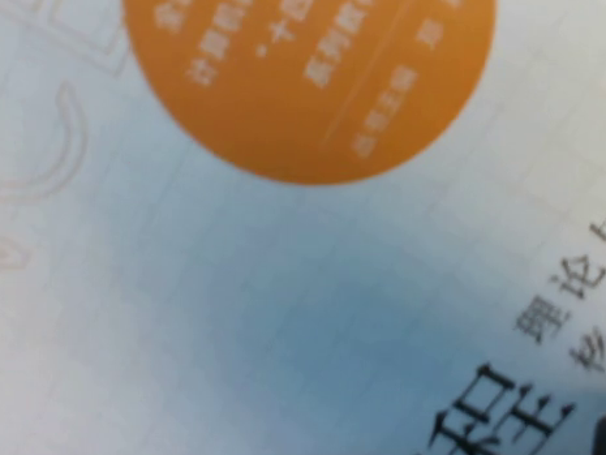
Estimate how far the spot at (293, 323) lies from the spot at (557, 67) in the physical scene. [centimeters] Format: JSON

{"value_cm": 6}

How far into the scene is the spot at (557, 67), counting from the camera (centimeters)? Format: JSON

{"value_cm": 11}

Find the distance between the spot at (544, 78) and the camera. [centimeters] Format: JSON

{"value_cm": 11}

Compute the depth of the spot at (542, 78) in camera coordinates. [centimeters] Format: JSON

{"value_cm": 11}

